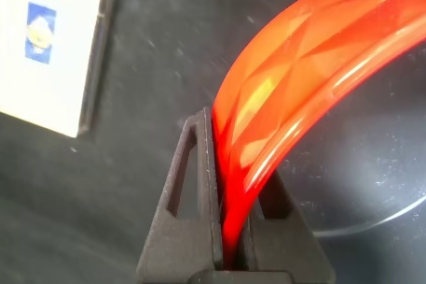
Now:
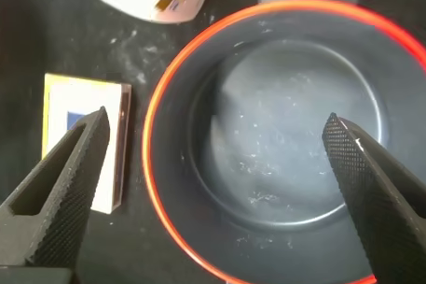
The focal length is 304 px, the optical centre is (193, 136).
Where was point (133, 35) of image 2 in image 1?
out of view
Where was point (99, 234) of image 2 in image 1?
[58, 160]
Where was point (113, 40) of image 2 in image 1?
out of view
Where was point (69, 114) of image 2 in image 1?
[31, 6]
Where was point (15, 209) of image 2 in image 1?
on the gripper
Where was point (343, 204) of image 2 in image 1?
hidden
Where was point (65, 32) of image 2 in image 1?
out of view
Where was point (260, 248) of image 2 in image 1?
hidden
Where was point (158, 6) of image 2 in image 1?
out of view
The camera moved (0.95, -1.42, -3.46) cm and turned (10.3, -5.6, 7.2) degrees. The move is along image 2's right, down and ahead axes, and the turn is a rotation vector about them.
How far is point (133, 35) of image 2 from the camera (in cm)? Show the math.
In image 1: out of view, so can't triangulate
Depth ≈ 22.0 cm
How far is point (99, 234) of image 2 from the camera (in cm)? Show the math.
In image 1: (58, 160)
Lens distortion: small
Corrected for the turn = (58, 160) rotated by (-10.3, 5.6, -7.2) degrees = (96, 229)
Disparity in y = 229 - 234 = -5 px, too small to triangulate
Depth ≈ 25.2 cm
